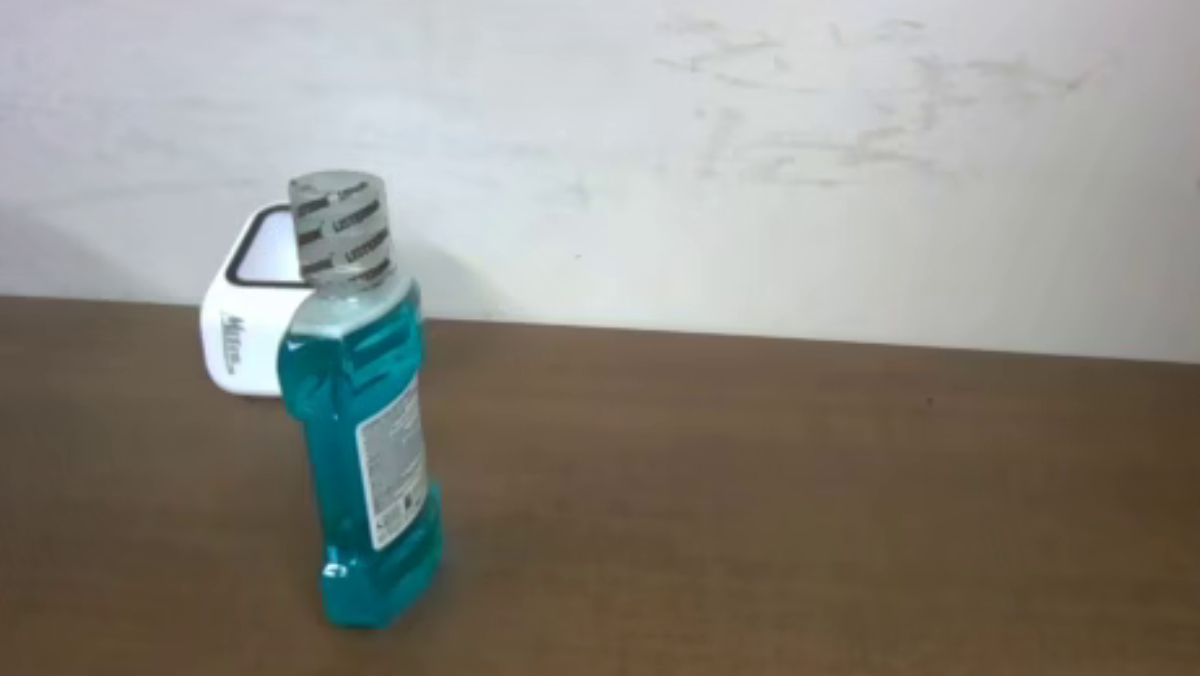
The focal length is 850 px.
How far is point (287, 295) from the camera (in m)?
0.499
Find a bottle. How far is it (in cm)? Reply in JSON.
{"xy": [351, 349], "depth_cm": 28.7}
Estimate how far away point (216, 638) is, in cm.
34.2
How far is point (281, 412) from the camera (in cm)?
50.8
